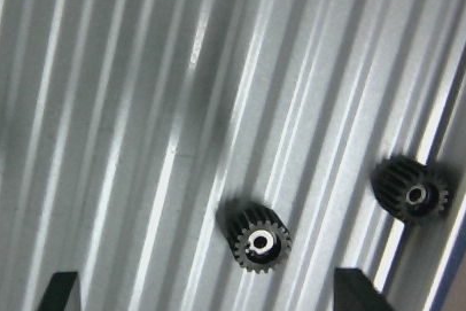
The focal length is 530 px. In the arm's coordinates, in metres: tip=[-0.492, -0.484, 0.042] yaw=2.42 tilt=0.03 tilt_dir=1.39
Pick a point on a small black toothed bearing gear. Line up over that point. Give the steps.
Small black toothed bearing gear: at (411, 191)
Spot straight below the gripper: (195, 237)
Error right in the picture: about 0.077 m
Error up in the picture: about 0.018 m
Picture right, in the arm's axes = (cos(yaw), sin(yaw)) = (cos(2.42), sin(2.42)) = (-0.751, 0.661)
Picture up, in the arm's axes = (-sin(yaw), cos(yaw)) = (-0.661, -0.751)
Move = error right * picture right + error up * picture up = 0.077 * (-0.751, 0.661) + 0.018 * (-0.661, -0.751) = (-0.070, 0.037) m
Goal = tip + move = (-0.492, -0.484) + (-0.070, 0.037) = (-0.562, -0.447) m
Length of the move = sqrt((-0.070)^2 + 0.037^2) = 0.079 m
Lined up already (within 0.02 m)? 0.079 >= 0.02, so no
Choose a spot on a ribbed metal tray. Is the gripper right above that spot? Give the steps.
Ribbed metal tray: at (171, 20)
Spot straight below the gripper: (195, 237)
Error right in the picture: about -0.008 m
Error up in the picture: about 0.081 m
Picture right, in the arm's axes = (cos(yaw), sin(yaw)) = (cos(2.42), sin(2.42)) = (-0.751, 0.661)
Picture up, in the arm's axes = (-sin(yaw), cos(yaw)) = (-0.661, -0.751)
Move = error right * picture right + error up * picture up = -0.008 * (-0.751, 0.661) + 0.081 * (-0.661, -0.751) = (-0.048, -0.066) m
Goal = tip + move = (-0.492, -0.484) + (-0.048, -0.066) = (-0.540, -0.550) m
Length of the move = sqrt((-0.048)^2 + (-0.066)^2) = 0.082 m
Lined up (within 0.02 m)? 0.082 >= 0.02, so no
